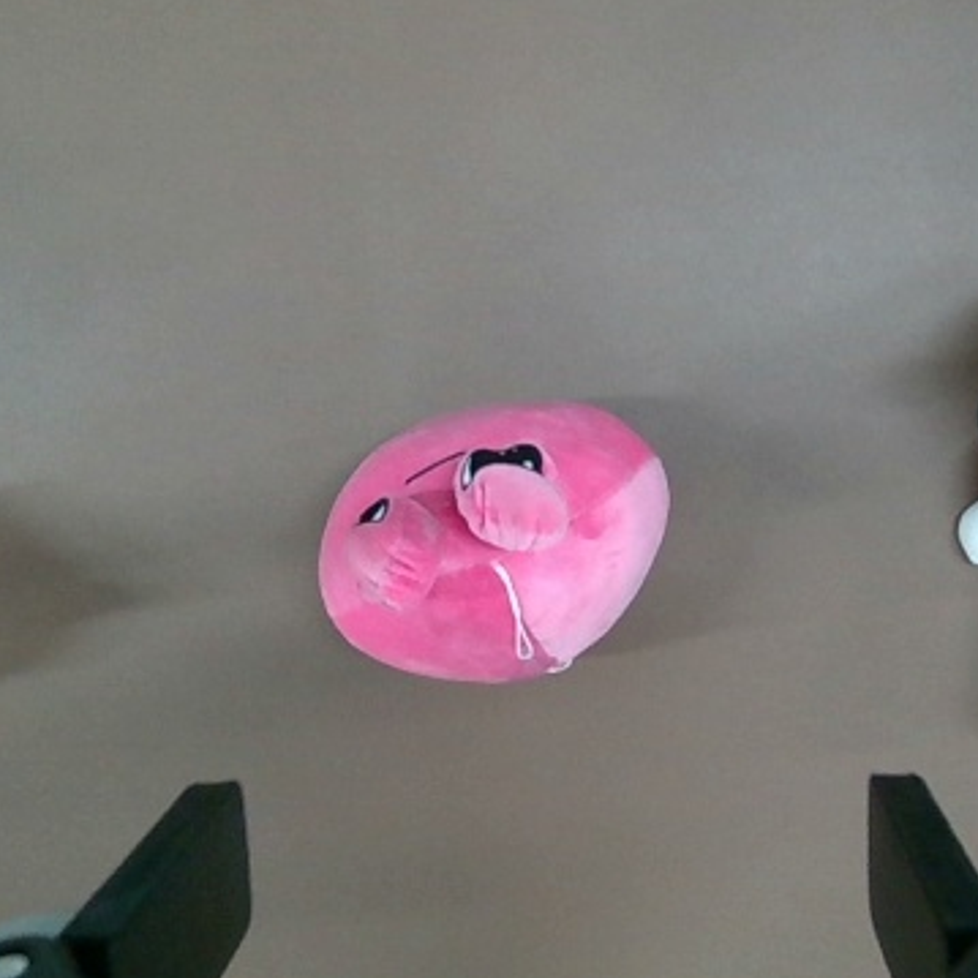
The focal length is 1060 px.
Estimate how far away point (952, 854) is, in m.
0.125
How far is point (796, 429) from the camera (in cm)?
63.8
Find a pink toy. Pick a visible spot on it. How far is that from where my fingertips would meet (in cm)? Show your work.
Where the fingertips would meet: at (558, 796), depth ≈ 16.4 cm
Pink toy: at (497, 532), depth ≈ 46.1 cm
Forward = object depth − fingertip depth = 46.1 − 16.4 = 29.7 cm
Right of the fingertips ≈ -4.6 cm
Down from the fingertips ≈ -0.8 cm
Distance = √(forward² + right² + down²) = √(29.7² + (-4.6)² + (-0.8)²) = 30.1 cm
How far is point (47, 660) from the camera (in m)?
0.655
